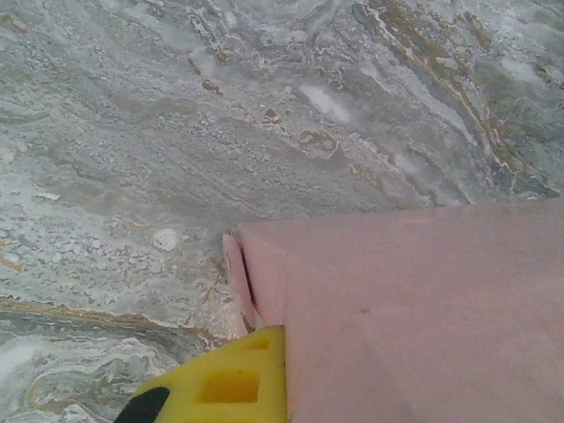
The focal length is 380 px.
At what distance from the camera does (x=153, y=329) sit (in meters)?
0.163

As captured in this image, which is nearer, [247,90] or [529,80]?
[247,90]

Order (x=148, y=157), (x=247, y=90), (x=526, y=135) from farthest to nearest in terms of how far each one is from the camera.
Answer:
1. (x=526, y=135)
2. (x=247, y=90)
3. (x=148, y=157)

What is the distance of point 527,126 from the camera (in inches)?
9.93

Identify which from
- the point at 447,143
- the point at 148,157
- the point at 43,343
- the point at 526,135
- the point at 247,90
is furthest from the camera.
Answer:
the point at 526,135

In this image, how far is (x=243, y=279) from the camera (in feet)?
0.566

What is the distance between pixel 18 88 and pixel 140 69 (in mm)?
55

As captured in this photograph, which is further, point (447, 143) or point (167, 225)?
point (447, 143)

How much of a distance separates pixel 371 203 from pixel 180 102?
11.3cm

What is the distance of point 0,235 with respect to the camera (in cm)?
15.5

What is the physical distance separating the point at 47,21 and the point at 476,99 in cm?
25.1

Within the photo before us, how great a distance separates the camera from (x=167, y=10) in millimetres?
199

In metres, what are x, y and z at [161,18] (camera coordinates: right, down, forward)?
(-0.064, -0.102, 0.197)

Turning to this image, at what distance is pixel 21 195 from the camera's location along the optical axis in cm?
16.1

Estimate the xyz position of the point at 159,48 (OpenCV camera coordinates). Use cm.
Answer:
(-6.4, -8.4, 19.3)

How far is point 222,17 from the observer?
20.7cm

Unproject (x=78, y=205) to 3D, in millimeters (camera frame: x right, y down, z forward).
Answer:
(-90, -3, 166)

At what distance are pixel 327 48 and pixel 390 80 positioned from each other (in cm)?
4.3

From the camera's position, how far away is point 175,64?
19.3 cm

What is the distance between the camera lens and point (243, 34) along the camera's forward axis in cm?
20.9

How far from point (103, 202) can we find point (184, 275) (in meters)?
0.049

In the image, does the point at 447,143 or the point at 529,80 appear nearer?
the point at 447,143

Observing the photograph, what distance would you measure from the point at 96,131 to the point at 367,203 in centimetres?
14.1
